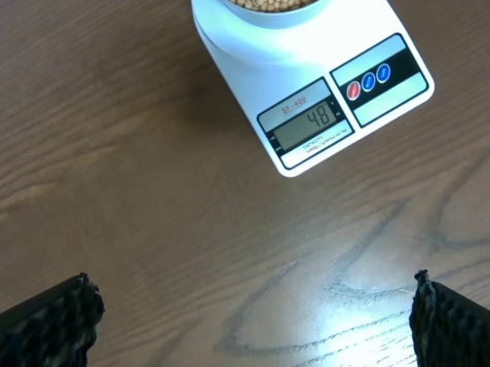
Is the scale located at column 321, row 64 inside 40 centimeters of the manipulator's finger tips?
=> Yes.
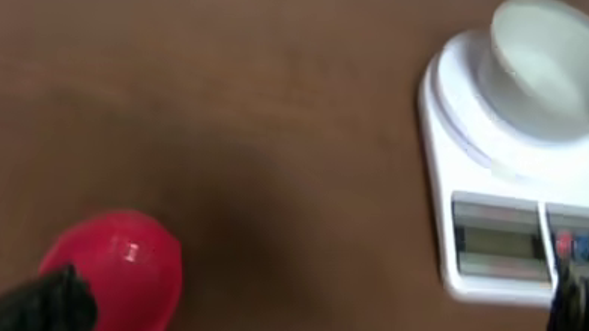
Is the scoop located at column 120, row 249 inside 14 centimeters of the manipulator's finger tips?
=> No.
